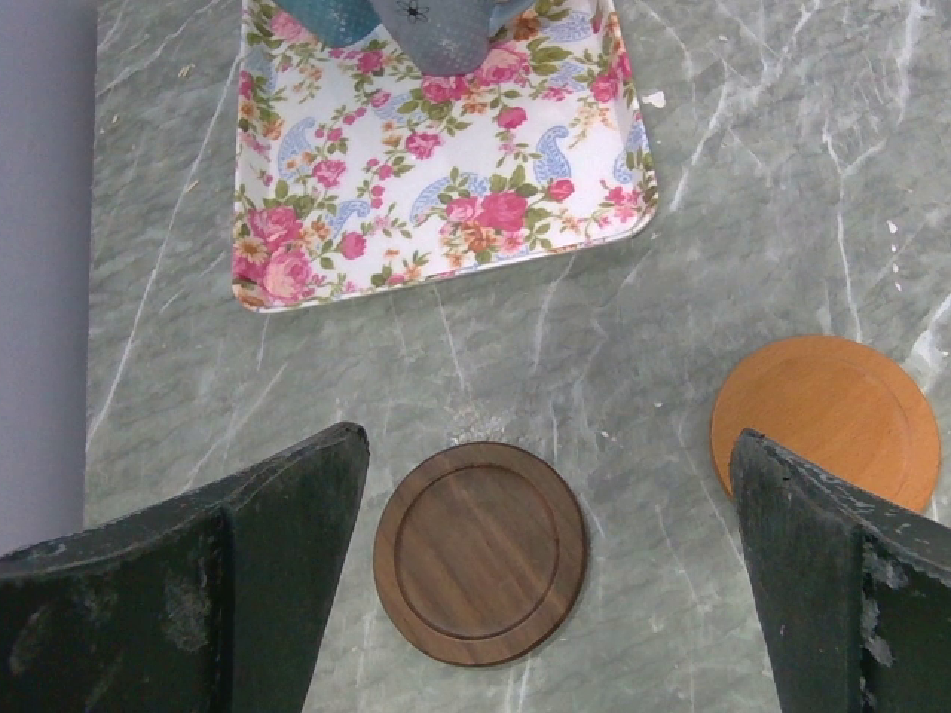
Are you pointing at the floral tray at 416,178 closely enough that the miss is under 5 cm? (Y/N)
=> N
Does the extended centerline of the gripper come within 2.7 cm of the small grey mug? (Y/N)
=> N
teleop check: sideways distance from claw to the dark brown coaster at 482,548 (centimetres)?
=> 3.1 cm left
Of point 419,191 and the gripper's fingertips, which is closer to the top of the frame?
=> point 419,191
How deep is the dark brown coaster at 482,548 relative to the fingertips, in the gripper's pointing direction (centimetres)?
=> 2.6 cm
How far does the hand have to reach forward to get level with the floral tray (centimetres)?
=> 20.5 cm
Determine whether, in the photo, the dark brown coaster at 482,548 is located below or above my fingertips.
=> below
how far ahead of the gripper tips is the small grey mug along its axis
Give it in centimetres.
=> 25.2 cm
